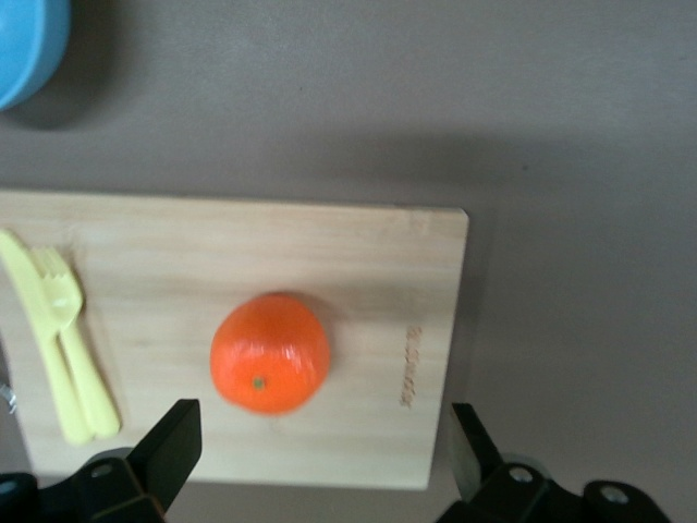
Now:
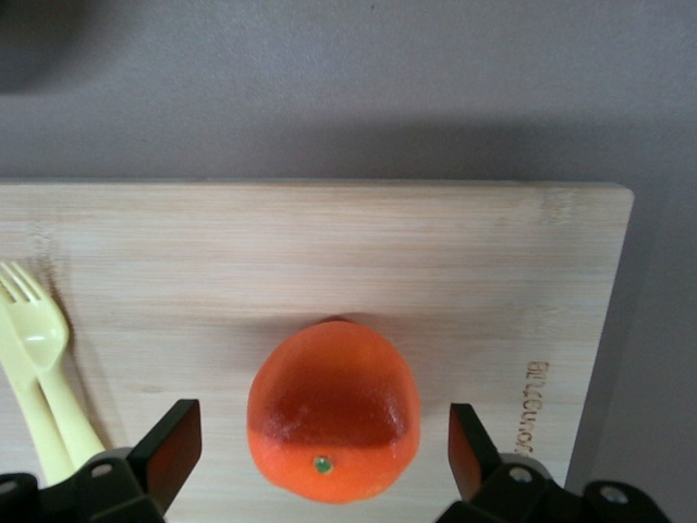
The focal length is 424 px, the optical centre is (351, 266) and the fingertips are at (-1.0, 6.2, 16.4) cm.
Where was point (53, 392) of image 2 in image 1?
[69, 343]
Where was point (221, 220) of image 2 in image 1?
[196, 224]
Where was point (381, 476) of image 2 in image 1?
[297, 394]
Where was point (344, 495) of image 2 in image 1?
[273, 407]
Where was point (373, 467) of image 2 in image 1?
[291, 388]
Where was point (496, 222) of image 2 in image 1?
[380, 232]
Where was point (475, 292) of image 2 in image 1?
[369, 278]
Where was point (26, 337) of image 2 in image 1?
[52, 301]
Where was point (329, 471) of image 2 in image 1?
[262, 389]
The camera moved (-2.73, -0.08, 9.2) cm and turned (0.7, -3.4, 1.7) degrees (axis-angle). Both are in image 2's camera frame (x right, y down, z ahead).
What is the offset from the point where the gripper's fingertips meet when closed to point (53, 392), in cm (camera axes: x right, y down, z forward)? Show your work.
Same point in image 1: (69, 343)
Lens distortion: small
With the camera's turn undone = (69, 343) rotated by (-0.7, 3.4, -1.7) degrees = (106, 353)
Parallax in x = 106 - 53 = 53 px
Pixels from centre = 106 - 351 = -245 px
Depth = (focal length * move right - pixels from centre * move ahead) / parallax = (424 * (-2.73) - (-245) * 9.2) / 53 = (-1157.52 - (-2254)) / 53 = 1096.48 / 53 = 20.7 cm
Right of the camera: about -14.8 cm
Down from the camera: about 6.2 cm
From the fingertips = (right, down, depth) - fingertips = (-14.8, 6.2, 20.7) - (-1.0, 6.2, 16.4) = (-13.8, 0.0, 4.3) cm
Would closing now pinch that exact spot? no
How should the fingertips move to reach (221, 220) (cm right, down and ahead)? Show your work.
Same point in image 1: (196, 224)
Lens distortion: small
With the camera's turn undone = (196, 224) rotated by (-0.7, 3.4, -1.7) degrees = (223, 234)
Parallax in y = 234 - 220 = 14 px
Pixels from centre = 234 - 266 = -32 px
Depth = (focal length * move down - pixels from centre * move ahead) / parallax = (424 * (-0.08) - (-32) * 9.2) / 14 = (-33.92 - (-294.4)) / 14 = 260.48 / 14 = 18.6 cm
Right of the camera = (x - centre x) * depth / focal length = (221 - 351) * 18.6 / 424 = -5.7 cm
Down from the camera = (y - centre y) * depth / focal length = (220 - 266) * 18.6 / 424 = -2.0 cm
From the fingertips = (right, down, depth) - fingertips = (-5.7, -2.0, 18.6) - (-1.0, 6.2, 16.4) = (-4.7, -8.2, 2.2) cm
Would closing now pinch that exact spot? no
